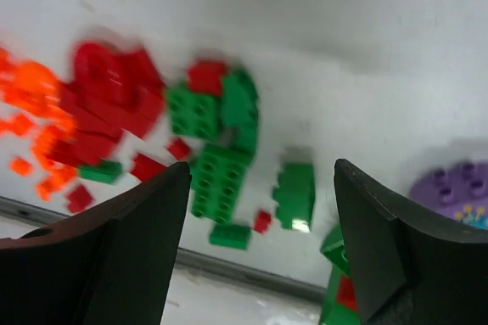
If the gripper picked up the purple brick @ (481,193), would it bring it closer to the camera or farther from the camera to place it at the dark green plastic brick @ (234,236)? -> farther
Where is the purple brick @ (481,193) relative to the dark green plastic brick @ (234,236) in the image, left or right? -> right
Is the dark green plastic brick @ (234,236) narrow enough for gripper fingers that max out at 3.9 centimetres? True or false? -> true
